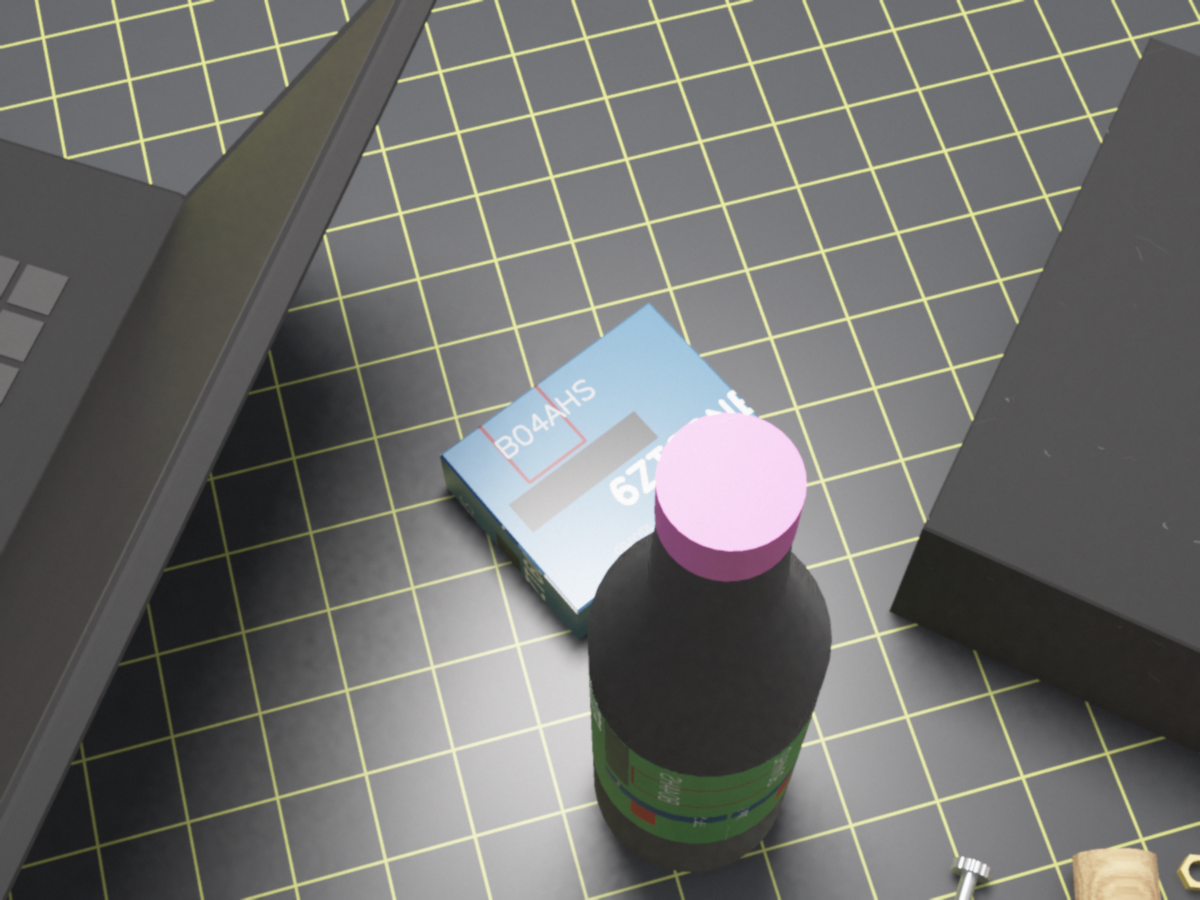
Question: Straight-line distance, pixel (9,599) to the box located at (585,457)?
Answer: About 18.2cm.

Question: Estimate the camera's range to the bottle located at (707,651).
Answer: About 40.8cm.

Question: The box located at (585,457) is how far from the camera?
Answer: About 59.1cm.

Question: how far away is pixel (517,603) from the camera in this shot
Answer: About 59.8cm.

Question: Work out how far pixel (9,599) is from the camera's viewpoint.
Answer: About 51.8cm.

